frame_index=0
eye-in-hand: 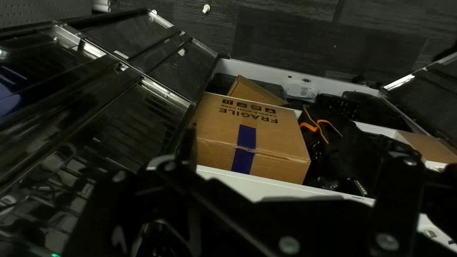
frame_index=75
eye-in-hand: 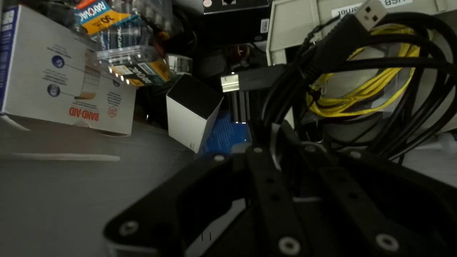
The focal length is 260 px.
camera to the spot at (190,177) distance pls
0.10 m

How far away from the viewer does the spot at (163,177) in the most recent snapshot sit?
0.49 m

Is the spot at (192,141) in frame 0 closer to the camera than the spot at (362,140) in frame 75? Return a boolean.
true

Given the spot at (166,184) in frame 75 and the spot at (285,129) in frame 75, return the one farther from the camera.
the spot at (285,129) in frame 75

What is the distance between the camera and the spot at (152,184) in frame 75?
0.46 m

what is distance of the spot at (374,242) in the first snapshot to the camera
0.07 m

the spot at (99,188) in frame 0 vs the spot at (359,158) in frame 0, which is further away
the spot at (359,158) in frame 0

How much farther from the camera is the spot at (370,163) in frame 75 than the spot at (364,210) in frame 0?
0.04 m

